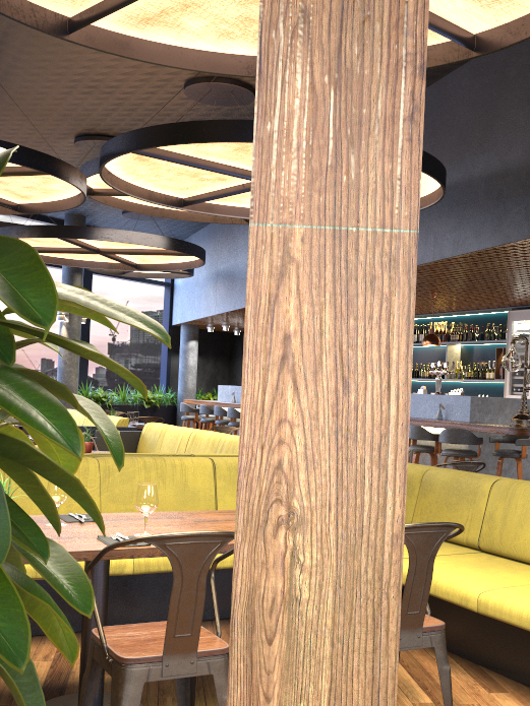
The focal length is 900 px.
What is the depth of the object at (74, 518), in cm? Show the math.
Edges: (60, 518), (91, 518)
Actual span ≈ 14.0 cm
Apparent span = 91 - 60 = 31 px
Distance from the camera = focal length * actual span / apparent span = 900 * 14.0 / 31 = 406.5 cm
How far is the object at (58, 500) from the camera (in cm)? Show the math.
Edges: (48, 482), (59, 514)
Actual span ≈ 14.2 cm
Apparent span = sqrt((59 - 48)^2 + (514 - 482)^2) = 34 px
Distance from the camera = focal length * actual span / apparent span = 900 * 14.2 / 34 = 375.9 cm
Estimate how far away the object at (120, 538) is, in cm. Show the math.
Edges: (98, 540), (146, 537)
Actual span ≈ 18.6 cm
Apparent span = sqrt((146 - 98)^2 + (540 - 537)^2) = 48 px
Distance from the camera = focal length * actual span / apparent span = 900 * 18.6 / 48 = 348.8 cm
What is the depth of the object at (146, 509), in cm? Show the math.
Edges: (148, 483), (142, 536)
Actual span ≈ 21.6 cm
Apparent span = sqrt((148 - 142)^2 + (536 - 483)^2) = 53 px
Distance from the camera = focal length * actual span / apparent span = 900 * 21.6 / 53 = 366.8 cm
